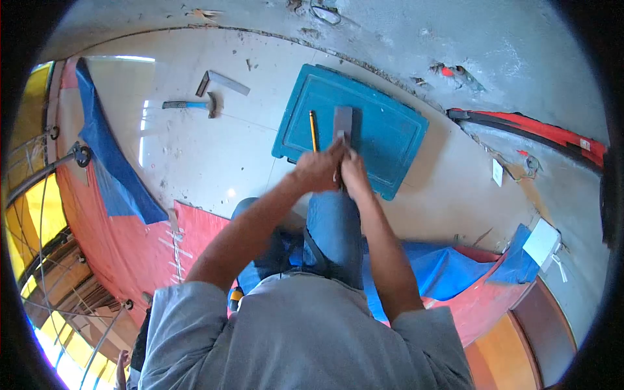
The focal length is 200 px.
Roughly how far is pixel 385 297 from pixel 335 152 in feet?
1.144

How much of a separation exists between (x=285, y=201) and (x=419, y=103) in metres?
0.546

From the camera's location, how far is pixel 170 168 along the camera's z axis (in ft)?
2.339

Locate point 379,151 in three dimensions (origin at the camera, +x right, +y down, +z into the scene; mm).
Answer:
(199, -134, 547)

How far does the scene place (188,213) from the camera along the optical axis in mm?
792

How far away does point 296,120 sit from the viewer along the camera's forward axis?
533 millimetres

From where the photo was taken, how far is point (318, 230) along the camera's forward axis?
0.566 metres

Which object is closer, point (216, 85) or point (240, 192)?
point (216, 85)

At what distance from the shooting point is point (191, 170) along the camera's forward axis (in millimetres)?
714

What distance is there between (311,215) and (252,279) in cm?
25.8

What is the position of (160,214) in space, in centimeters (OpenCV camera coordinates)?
(-77.0, 8.9, 80.9)

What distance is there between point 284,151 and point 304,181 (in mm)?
193

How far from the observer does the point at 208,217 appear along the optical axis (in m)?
0.792

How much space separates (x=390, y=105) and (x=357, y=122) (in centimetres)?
11.8

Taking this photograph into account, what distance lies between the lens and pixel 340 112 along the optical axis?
1.664 feet

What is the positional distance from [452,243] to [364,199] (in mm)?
671

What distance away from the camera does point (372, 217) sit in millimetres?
414

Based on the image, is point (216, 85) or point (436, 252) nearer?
point (216, 85)

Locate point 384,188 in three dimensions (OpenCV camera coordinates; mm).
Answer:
(229, -29, 596)

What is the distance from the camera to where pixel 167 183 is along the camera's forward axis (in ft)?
2.423
